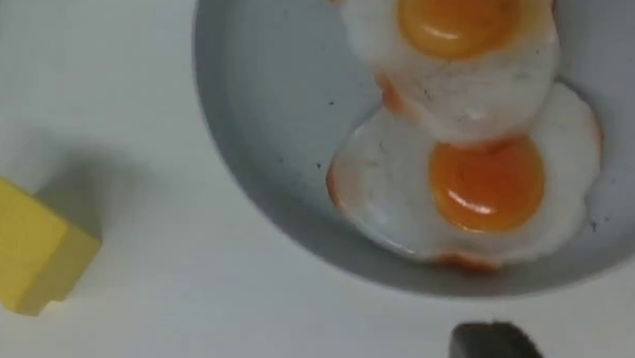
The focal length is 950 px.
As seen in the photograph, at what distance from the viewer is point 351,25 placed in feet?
1.08

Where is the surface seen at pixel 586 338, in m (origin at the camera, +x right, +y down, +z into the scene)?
(0.085, 0.051, 0.316)

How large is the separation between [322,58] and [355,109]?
2.3cm

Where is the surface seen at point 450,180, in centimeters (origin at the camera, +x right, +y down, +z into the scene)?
(4.3, 0.0, 32.0)

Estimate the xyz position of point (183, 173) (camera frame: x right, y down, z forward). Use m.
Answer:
(-0.048, -0.002, 0.343)

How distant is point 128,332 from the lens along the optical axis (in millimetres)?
332

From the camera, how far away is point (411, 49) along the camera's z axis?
32.4cm

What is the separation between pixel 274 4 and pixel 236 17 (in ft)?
0.05

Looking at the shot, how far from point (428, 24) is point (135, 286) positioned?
136 millimetres

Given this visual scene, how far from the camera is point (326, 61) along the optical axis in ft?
1.13

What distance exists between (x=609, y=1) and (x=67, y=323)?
220mm

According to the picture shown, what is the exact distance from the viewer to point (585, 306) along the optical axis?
1.045 ft

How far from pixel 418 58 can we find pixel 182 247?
0.10 meters

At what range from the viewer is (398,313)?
32.4cm

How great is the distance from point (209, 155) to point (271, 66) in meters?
0.04

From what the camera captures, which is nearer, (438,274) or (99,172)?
(438,274)

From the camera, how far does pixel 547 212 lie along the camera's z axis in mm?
318

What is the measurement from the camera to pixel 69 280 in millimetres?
331

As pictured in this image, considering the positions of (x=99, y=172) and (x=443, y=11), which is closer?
(x=443, y=11)

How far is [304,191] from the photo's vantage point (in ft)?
1.09
